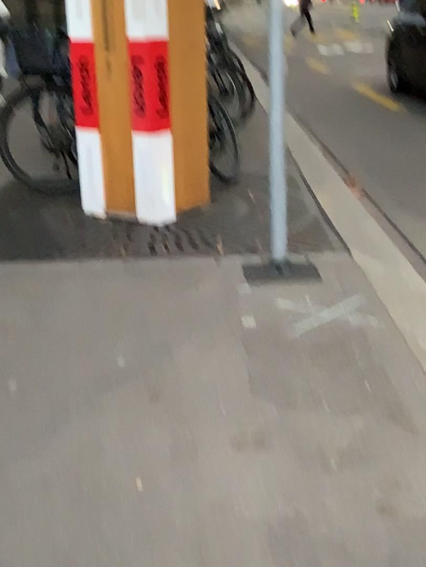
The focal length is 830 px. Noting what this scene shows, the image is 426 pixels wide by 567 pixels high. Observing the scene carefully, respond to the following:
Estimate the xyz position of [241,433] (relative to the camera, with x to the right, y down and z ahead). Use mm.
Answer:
(82, 428, 2378)

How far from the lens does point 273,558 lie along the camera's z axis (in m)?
1.84

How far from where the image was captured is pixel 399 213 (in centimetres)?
488

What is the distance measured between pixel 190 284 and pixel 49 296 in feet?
2.01

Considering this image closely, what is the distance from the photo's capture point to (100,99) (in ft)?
15.1

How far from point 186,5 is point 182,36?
167mm

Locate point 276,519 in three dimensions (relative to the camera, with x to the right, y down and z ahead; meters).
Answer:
(0.15, 0.56, 1.98)

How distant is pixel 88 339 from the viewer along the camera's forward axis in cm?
307

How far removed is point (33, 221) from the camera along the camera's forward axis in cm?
479

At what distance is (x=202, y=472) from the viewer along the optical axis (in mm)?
2186

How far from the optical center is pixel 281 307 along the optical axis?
336 centimetres

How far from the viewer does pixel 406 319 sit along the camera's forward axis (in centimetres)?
325

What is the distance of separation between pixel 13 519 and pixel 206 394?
0.80 m

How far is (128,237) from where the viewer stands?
4.47m

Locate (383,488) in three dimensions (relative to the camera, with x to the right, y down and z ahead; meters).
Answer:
(0.43, 0.52, 2.10)
